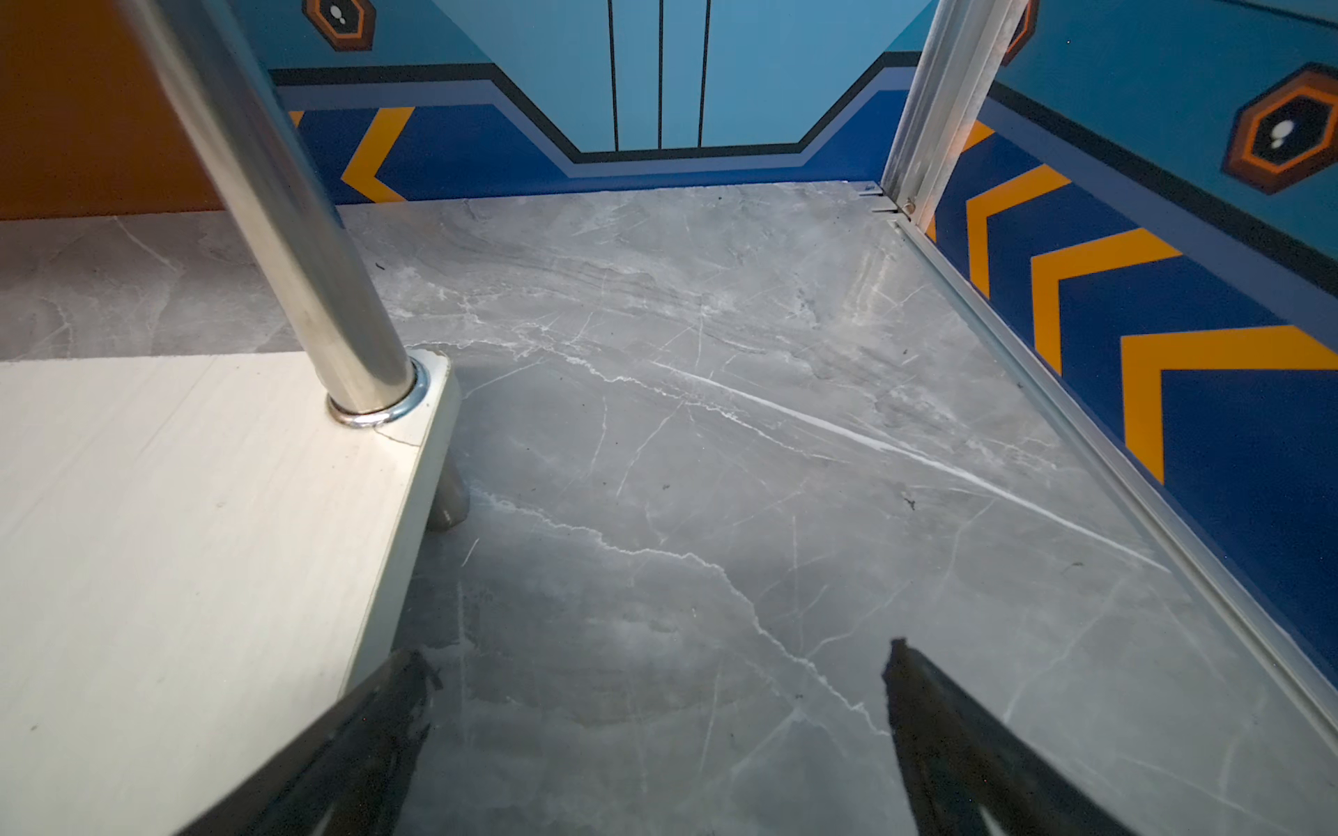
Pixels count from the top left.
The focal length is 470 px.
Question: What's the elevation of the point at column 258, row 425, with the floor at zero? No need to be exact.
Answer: approximately 3 inches

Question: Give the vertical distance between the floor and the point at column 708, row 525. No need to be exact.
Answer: approximately 0 inches

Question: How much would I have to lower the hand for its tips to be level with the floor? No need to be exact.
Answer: approximately 3 inches

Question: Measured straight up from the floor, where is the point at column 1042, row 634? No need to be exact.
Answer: approximately 0 inches

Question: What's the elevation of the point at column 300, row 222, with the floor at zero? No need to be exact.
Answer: approximately 5 inches

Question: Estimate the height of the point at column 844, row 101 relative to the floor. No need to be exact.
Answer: approximately 2 inches

